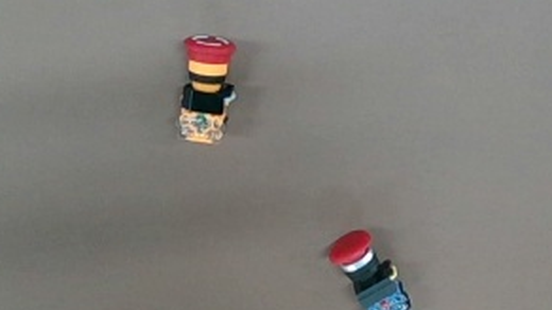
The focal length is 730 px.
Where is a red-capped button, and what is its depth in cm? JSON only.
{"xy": [356, 244], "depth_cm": 58.4}
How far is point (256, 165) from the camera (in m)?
0.59
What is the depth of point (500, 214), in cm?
60.2
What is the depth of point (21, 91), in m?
0.57
